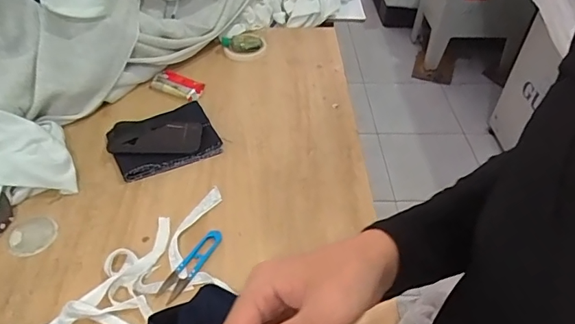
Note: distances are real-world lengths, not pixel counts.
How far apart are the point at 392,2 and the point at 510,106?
45.36 inches

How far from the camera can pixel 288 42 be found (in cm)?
104.2

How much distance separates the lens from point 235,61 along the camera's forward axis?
969 millimetres

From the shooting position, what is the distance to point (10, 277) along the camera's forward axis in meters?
0.59

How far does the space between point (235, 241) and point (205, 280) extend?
0.07 meters

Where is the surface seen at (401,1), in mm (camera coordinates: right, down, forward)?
(675, -950, 2641)

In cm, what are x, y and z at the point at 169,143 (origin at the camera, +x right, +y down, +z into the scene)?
(-20.1, -3.2, 76.2)

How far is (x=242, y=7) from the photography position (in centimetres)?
100.7

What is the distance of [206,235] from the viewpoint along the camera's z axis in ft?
2.09

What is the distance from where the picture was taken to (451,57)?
236.6cm

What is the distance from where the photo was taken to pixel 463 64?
8.009 feet

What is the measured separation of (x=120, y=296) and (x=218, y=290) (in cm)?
13.6

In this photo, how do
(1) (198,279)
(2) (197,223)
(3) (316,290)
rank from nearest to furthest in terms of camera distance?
(3) (316,290), (1) (198,279), (2) (197,223)

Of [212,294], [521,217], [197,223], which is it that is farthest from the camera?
[197,223]

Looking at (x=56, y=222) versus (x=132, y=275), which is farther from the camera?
(x=56, y=222)

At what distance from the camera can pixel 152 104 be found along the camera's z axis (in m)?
0.84

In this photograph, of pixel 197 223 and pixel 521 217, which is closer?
pixel 521 217

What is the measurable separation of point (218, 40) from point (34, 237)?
0.56 meters

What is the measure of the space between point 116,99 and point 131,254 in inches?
14.58

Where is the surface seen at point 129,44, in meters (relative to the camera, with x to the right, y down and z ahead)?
(-0.296, -0.219, 0.838)

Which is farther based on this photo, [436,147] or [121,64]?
[436,147]

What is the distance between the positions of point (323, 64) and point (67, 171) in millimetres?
551

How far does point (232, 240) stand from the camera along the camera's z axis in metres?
0.64
